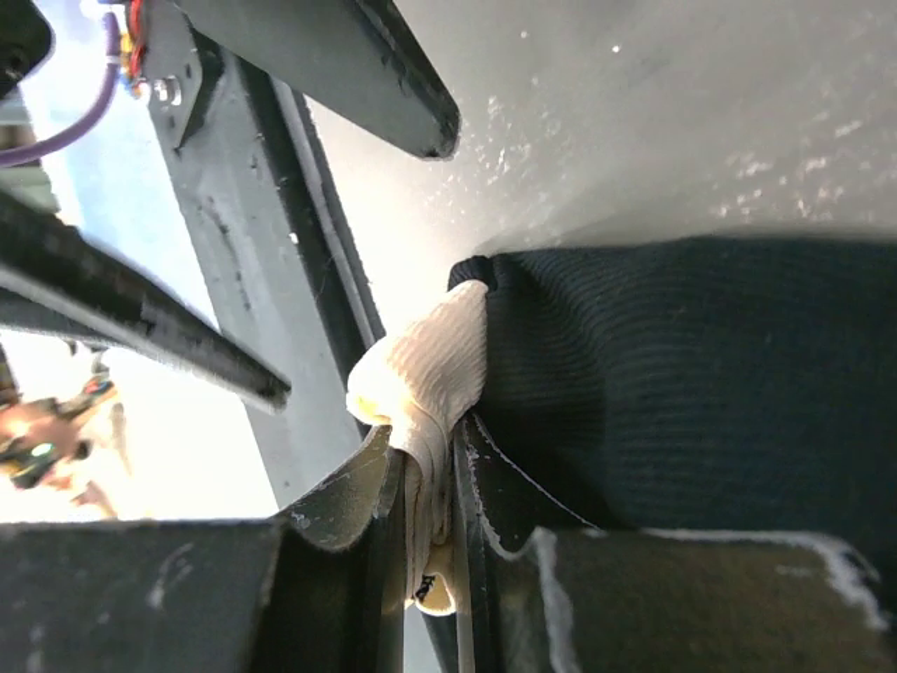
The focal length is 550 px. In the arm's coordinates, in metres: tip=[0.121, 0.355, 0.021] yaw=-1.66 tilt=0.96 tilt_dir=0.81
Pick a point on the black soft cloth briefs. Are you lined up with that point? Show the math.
Black soft cloth briefs: pixel (673, 365)
Spot straight below the gripper: (470, 401)
Gap right in the image: about 0.061 m
Gap up in the image: about 0.033 m
Image right, in the arm's axes = (cos(yaw), sin(yaw)) = (cos(-1.66), sin(-1.66)) = (-0.089, -0.996)
Image up, in the arm's axes = (-sin(yaw), cos(yaw)) = (0.996, -0.089)
Move = gap right * image right + gap up * image up = 0.061 * (-0.089, -0.996) + 0.033 * (0.996, -0.089) = (0.027, -0.064) m
Target = tip + move = (0.121, 0.355) + (0.027, -0.064) = (0.148, 0.291) m
Length of the move = sqrt(0.027^2 + (-0.064)^2) = 0.069 m
Lined up (within 0.02 m)? 0.069 >= 0.02, so no
